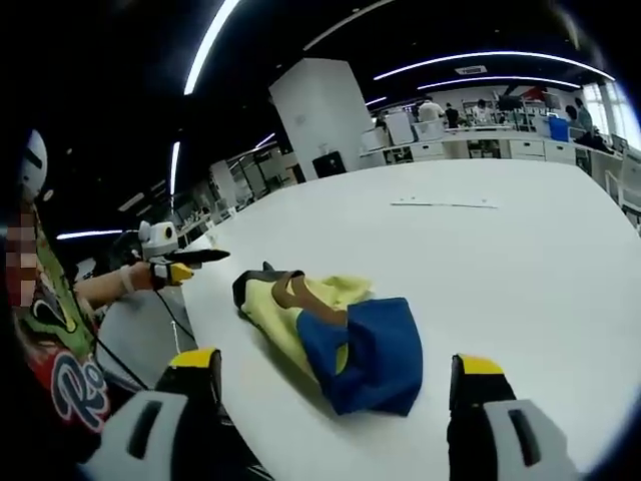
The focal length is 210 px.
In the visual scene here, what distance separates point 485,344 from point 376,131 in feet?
8.841

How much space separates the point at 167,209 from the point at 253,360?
628.1 cm

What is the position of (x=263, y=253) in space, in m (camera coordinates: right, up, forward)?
(-0.190, 0.010, 0.559)

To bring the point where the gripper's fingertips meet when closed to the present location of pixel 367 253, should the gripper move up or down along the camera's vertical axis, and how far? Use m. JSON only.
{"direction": "up", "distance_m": 0.062}

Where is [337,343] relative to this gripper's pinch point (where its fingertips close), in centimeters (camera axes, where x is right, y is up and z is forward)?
(-0.8, -1.6, 3.7)

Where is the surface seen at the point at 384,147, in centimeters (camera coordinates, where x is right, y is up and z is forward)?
(63.4, 135.7, 232.6)

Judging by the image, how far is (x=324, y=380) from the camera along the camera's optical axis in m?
0.139

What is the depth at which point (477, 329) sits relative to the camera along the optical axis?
168mm

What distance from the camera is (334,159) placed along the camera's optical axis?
2.646 meters

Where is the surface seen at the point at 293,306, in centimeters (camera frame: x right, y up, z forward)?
(-3.9, -5.0, 20.6)

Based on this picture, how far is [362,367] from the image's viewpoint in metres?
0.161

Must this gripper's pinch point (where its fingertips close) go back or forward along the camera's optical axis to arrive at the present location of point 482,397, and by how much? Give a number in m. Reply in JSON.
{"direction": "back", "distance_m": 0.074}

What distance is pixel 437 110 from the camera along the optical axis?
10.202 ft

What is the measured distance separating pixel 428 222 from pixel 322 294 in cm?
27.0

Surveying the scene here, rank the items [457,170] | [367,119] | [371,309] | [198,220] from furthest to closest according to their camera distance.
[198,220], [367,119], [457,170], [371,309]

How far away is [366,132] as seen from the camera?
7.700ft

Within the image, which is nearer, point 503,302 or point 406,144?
point 503,302

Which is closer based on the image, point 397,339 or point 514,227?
point 397,339

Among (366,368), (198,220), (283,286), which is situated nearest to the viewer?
(366,368)

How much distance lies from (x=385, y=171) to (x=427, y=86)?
20.184 feet

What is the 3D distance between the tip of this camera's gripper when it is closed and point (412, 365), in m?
0.067

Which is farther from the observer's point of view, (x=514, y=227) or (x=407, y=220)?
(x=407, y=220)

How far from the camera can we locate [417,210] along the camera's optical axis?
0.456 meters

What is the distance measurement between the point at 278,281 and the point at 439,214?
348 mm

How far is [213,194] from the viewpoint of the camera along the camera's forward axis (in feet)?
16.973

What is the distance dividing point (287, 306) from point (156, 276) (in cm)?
31.5

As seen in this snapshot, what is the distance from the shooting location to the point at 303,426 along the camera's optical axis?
14.5 cm
